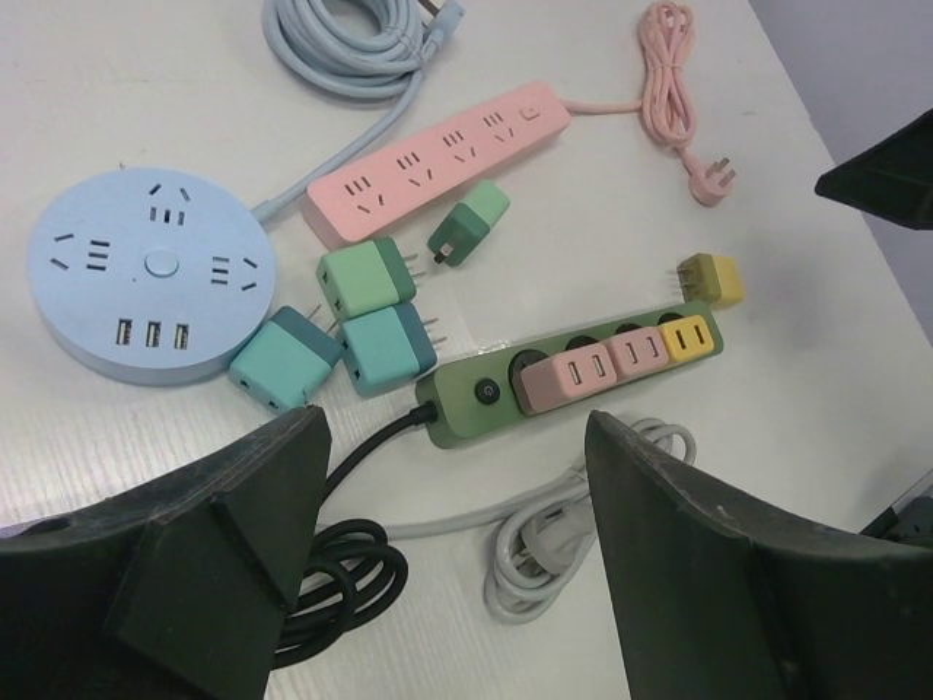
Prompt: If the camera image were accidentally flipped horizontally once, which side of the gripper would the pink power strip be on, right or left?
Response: right

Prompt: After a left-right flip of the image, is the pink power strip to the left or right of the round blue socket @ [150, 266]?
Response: left

